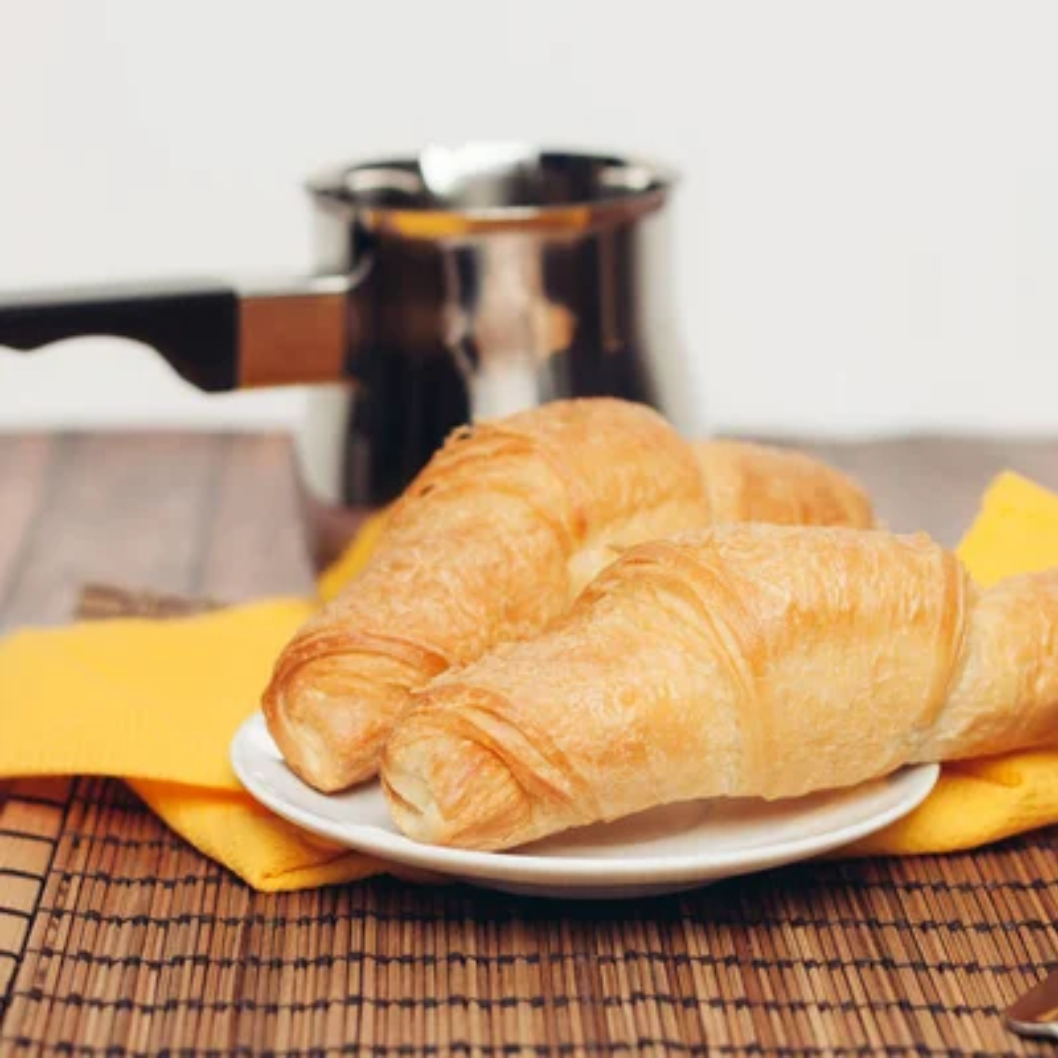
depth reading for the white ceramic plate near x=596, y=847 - 63 centimeters
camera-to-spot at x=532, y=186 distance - 85 centimeters
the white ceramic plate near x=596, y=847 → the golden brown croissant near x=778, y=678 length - 5 centimeters
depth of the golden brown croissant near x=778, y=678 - 63 centimeters
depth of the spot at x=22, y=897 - 64 centimeters
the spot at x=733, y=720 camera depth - 62 centimeters
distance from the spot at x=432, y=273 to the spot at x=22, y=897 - 21 centimeters
